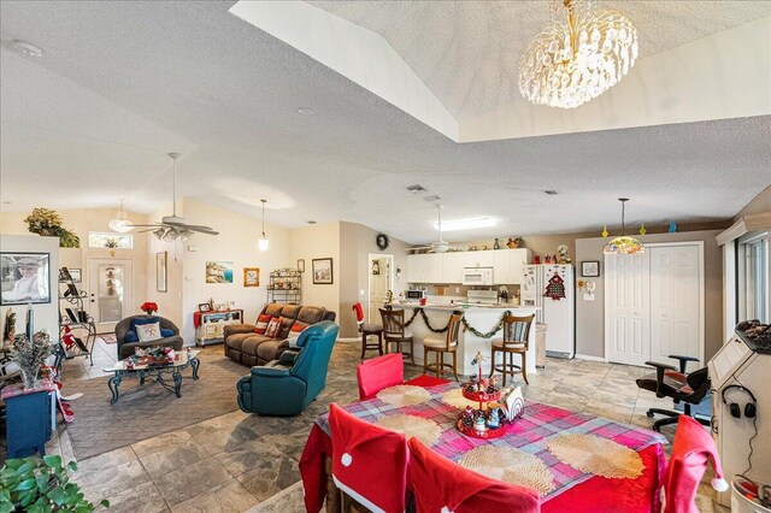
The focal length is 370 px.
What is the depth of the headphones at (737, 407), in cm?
244.5
